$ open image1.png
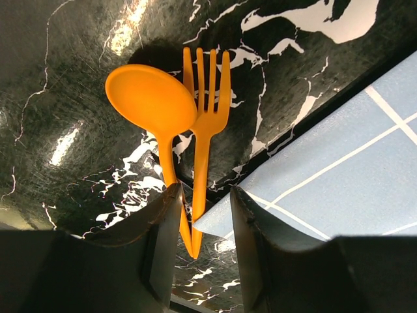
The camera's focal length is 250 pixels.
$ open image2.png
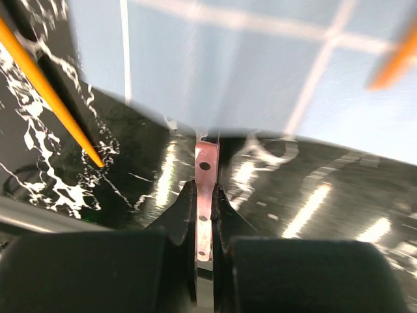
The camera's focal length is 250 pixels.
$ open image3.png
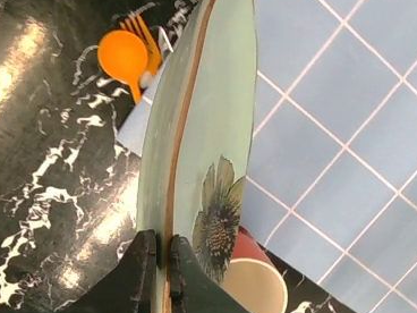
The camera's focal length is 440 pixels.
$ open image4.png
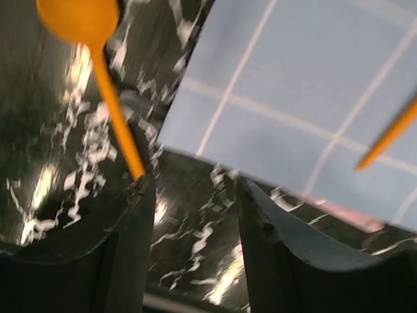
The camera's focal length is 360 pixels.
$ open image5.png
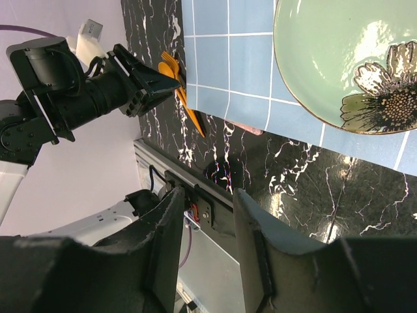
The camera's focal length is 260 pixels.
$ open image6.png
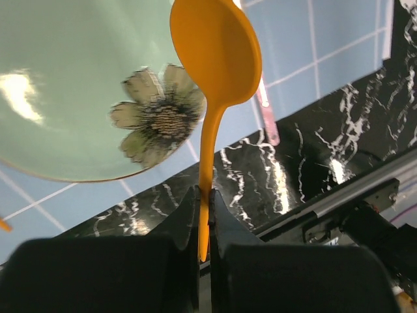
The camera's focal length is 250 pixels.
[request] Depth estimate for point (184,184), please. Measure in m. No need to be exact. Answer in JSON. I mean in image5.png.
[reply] {"answer_m": 0.62}
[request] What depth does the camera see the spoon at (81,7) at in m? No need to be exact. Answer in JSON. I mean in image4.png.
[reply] {"answer_m": 0.18}
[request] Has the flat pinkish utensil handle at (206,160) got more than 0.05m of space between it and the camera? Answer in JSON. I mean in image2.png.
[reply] {"answer": true}
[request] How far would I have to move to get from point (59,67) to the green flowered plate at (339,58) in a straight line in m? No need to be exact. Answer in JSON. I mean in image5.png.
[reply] {"answer_m": 0.32}
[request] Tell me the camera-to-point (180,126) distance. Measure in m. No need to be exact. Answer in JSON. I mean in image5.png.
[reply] {"answer_m": 0.57}
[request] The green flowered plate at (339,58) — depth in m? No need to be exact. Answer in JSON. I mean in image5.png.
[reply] {"answer_m": 0.26}
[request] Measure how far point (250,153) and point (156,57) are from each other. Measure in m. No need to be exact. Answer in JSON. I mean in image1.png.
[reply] {"answer_m": 0.07}
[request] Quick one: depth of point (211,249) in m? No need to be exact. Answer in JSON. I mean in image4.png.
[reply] {"answer_m": 0.30}
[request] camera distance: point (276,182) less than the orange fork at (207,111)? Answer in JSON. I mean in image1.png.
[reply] {"answer": false}
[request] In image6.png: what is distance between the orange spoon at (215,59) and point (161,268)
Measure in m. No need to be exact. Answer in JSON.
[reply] {"answer_m": 0.08}
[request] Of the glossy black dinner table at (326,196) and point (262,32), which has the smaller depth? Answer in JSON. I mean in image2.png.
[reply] {"answer": "point (262,32)"}
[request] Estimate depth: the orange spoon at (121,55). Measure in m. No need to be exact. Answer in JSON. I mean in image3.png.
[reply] {"answer_m": 0.37}
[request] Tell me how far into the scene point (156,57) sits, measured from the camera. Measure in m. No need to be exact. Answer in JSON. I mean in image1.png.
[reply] {"answer_m": 0.11}
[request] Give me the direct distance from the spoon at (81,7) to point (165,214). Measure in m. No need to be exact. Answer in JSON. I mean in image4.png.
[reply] {"answer_m": 0.16}
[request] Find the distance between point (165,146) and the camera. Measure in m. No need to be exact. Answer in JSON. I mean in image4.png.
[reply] {"answer_m": 0.25}
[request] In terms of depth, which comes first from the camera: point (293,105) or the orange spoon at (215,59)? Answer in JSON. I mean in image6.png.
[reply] {"answer": "orange spoon at (215,59)"}
